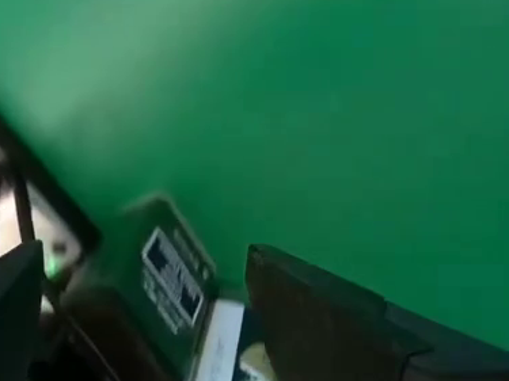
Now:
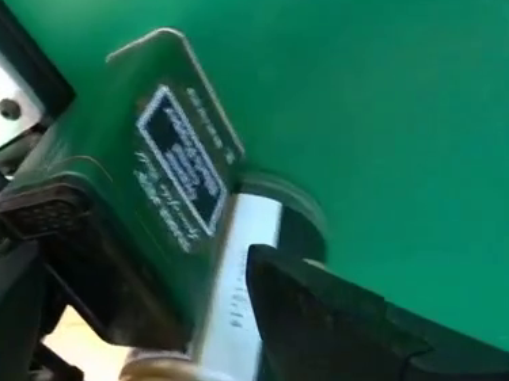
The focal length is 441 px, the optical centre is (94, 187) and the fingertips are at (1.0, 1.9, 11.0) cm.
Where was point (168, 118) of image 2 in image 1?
[162, 249]
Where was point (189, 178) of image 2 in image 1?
[176, 286]
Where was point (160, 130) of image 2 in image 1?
[156, 256]
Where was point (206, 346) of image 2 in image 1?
out of view
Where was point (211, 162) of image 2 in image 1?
[191, 276]
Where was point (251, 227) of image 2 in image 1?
[224, 322]
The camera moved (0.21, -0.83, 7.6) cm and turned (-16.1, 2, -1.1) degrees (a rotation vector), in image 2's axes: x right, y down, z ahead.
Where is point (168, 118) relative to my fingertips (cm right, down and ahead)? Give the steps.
Same point in image 1: (162, 249)
Lens distortion: small
Without the rotation = (162, 249) rotated by (16.1, -2, 1.1) degrees = (146, 125)
Parallax in x = 146 − 168 = -22 px
Pixels from centre = 146 − 94 = 52 px
Depth = (focal length × move right − pixels from centre × move ahead) ÷ parallax = (441 × 0.21 − 52 × 7.6) ÷ (-22) = (92.61 − 395.2) ÷ (-22) = -302.59 ÷ (-22) = 13.8 cm
Right of the camera = (x − centre x) × depth ÷ focal length = (168 − 94) × 13.8 ÷ 441 = 2.3 cm
Down from the camera = (y − centre y) × depth ÷ focal length = (118 − 187) × 13.8 ÷ 441 = -2.2 cm
From the fingertips = (right, down, depth) − fingertips = (2.3, -2.2, 13.8) − (1.0, 1.9, 11.0) = (1.3, -4.1, 2.8) cm
If I closed now, would that point be between the fingertips? no
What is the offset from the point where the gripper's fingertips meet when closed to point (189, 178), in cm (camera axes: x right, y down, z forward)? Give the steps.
Same point in image 1: (176, 286)
Lens distortion: small
Without the rotation = (176, 286) rotated by (16.1, -2, 1.1) degrees = (158, 162)
Parallax in x = 158 − 189 = -31 px
Pixels from centre = 158 − 94 = 64 px
Depth = (focal length × move right − pixels from centre × move ahead) ÷ parallax = (441 × 0.21 − 64 × 7.6) ÷ (-31) = (92.61 − 486.4) ÷ (-31) = -393.79 ÷ (-31) = 12.7 cm
Right of the camera = (x − centre x) × depth ÷ focal length = (189 − 94) × 12.7 ÷ 441 = 2.7 cm
Down from the camera = (y − centre y) × depth ÷ focal length = (178 − 187) × 12.7 ÷ 441 = -0.3 cm
From the fingertips = (right, down, depth) − fingertips = (2.7, -0.3, 12.7) − (1.0, 1.9, 11.0) = (1.7, -2.2, 1.7) cm
If I closed now, would that point be between the fingertips? no
